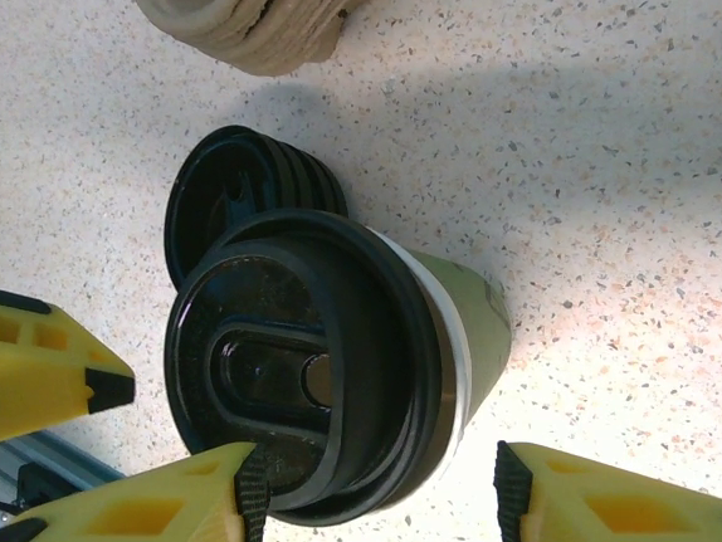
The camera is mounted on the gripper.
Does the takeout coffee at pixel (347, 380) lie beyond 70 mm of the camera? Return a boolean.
True

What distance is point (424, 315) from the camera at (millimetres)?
123 mm

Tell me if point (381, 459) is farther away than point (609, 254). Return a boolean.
False

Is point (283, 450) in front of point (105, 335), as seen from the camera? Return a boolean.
True

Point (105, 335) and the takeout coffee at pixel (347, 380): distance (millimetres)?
333 mm

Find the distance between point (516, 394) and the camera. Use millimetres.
221 mm

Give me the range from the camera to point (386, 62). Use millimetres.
253 mm

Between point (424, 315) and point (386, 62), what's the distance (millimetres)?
175 mm

